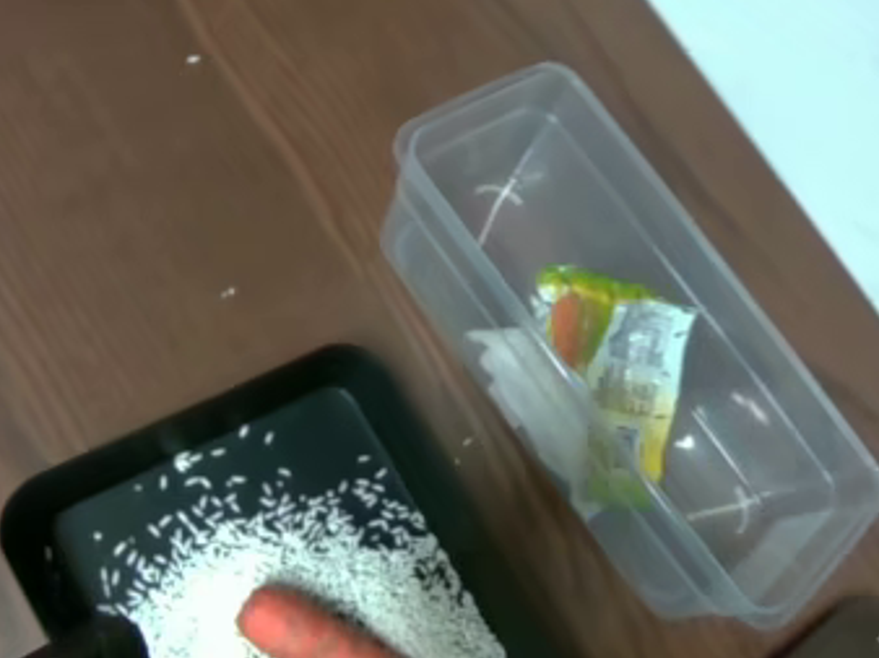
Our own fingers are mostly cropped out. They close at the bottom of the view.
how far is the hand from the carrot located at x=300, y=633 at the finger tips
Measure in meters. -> That's about 0.332 m.
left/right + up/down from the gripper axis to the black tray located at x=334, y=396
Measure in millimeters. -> The alignment correction needed for the black tray located at x=334, y=396 in the end effector's frame is 120 mm left and 153 mm down.
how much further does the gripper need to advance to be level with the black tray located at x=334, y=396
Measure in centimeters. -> Around 33.9 cm forward.
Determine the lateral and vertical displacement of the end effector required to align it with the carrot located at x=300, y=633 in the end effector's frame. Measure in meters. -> The sideways and vertical offset from the gripper's axis to the carrot located at x=300, y=633 is 0.117 m left and 0.215 m down.
